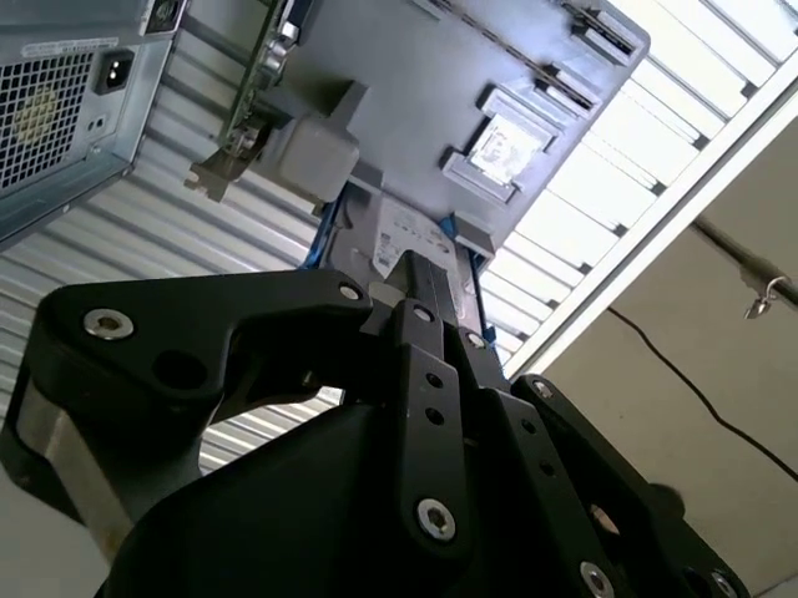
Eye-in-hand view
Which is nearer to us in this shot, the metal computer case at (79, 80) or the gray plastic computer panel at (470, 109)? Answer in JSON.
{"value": "metal computer case"}
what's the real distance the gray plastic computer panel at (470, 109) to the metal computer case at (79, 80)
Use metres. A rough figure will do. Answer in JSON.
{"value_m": 0.23}
